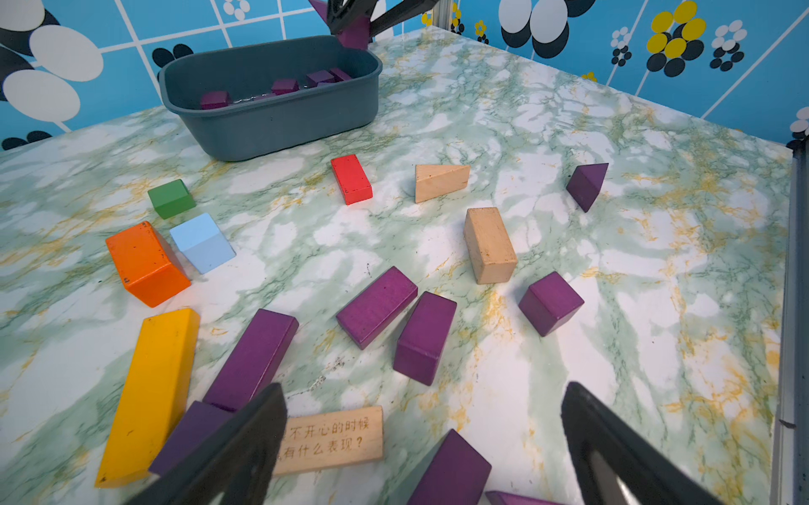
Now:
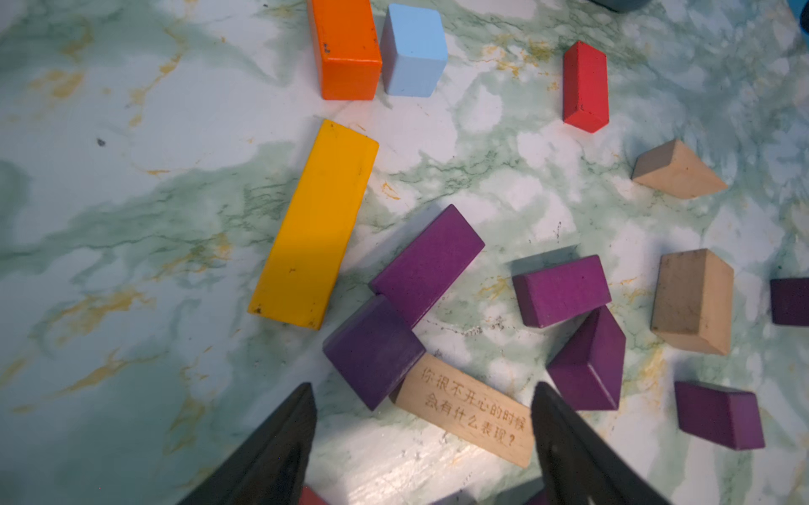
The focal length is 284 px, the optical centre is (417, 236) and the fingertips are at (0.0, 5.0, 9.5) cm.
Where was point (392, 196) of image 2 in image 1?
[221, 333]
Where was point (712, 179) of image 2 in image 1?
[456, 170]
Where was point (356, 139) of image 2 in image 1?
[171, 316]
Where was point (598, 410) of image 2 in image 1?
[455, 371]
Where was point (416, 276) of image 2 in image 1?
[238, 374]
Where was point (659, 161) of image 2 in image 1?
[415, 183]
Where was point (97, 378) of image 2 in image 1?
out of view
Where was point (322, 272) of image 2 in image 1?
[155, 419]
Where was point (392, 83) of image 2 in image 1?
[197, 267]
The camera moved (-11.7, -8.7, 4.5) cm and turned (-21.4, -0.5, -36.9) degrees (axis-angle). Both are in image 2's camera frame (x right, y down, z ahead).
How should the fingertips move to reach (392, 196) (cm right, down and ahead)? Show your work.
Match in image 1: (221, 333)
Lens distortion: small
Without the rotation = (221, 333) rotated by (21.4, 0.5, 36.9) degrees = (234, 93)
Shift in x = 234 - 392 = -158 px
Pixels from centre = 234 - 417 = -183 px
Depth = (focal length * move right - pixels from centre * move ahead) / shift = (284 * (-11.7) - (-183) * 4.5) / (-158) = (-3322.8 - (-823.5)) / (-158) = -2499.3 / (-158) = 15.8 cm
Right of the camera = (x - centre x) * depth / focal length = (392 - 417) * 15.8 / 284 = -1.4 cm
Down from the camera = (y - centre y) * depth / focal length = (196 - 236) * 15.8 / 284 = -2.2 cm
From the fingertips = (right, down, depth) - fingertips = (-1.4, -2.2, 15.8) - (0.0, 5.0, 9.5) = (-1.4, -7.2, 6.3) cm
If I closed now, would that point be between the fingertips? no
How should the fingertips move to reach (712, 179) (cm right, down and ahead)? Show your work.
Match in image 1: (456, 170)
Lens distortion: small
Without the rotation = (456, 170) rotated by (21.4, 0.5, 36.9) degrees = (538, 96)
Shift in x = 538 - 712 = -174 px
Pixels from centre = 538 - 417 = 121 px
Depth = (focal length * move right - pixels from centre * move ahead) / shift = (284 * (-11.7) - 121 * 4.5) / (-174) = (-3322.8 - 544.5) / (-174) = -3867.3 / (-174) = 22.2 cm
Right of the camera ≈ 23.1 cm
Down from the camera ≈ -4.1 cm
From the fingertips = (right, down, depth) - fingertips = (23.1, -4.1, 22.2) - (0.0, 5.0, 9.5) = (23.1, -9.1, 12.7) cm
If I closed now, would that point be between the fingertips? no
